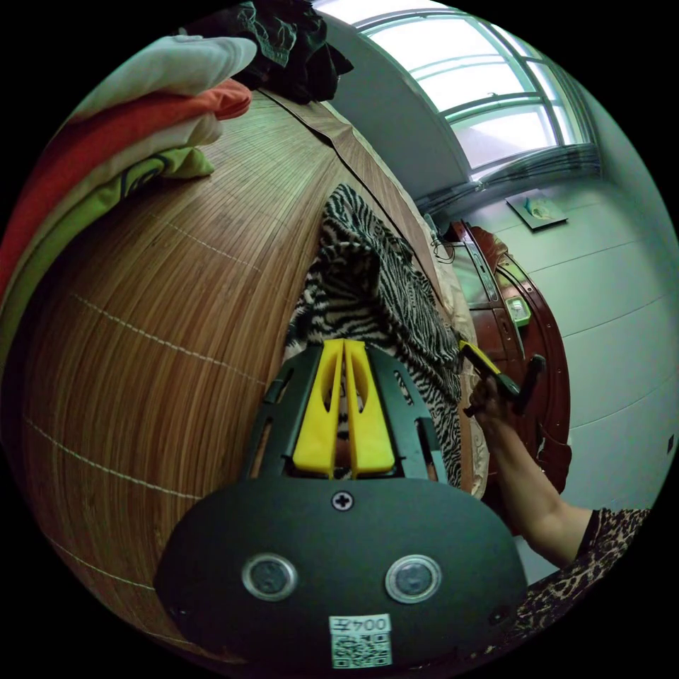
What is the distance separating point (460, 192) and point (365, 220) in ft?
9.768

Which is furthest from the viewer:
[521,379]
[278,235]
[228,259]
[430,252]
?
[430,252]

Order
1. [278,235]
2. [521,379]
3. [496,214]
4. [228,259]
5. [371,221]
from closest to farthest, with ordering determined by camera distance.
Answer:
[228,259], [278,235], [371,221], [521,379], [496,214]

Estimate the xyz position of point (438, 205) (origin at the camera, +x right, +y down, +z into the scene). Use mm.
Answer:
(1363, -2019, 2254)

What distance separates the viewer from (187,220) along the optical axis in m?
0.129

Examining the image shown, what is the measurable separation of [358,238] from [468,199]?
3.287 metres

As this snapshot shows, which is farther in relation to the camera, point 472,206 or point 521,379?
point 472,206

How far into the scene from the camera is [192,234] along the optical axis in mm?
133

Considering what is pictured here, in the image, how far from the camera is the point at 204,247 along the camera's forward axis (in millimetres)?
141

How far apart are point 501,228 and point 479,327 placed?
177.7cm

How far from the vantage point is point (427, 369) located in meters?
0.480

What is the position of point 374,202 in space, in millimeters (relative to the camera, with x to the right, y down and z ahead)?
(108, -496, 581)

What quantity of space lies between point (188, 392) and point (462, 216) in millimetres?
3577

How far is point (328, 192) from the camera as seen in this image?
34.5cm

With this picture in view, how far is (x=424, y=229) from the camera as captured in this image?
159.3 cm

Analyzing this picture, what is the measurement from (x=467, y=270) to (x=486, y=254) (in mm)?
495

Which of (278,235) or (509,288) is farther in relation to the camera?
(509,288)

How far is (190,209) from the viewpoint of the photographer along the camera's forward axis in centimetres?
13.2

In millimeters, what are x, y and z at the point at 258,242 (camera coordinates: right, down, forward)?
(-93, -112, 190)

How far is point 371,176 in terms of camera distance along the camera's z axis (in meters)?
0.705

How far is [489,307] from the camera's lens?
1.470 metres

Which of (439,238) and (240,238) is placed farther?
(439,238)
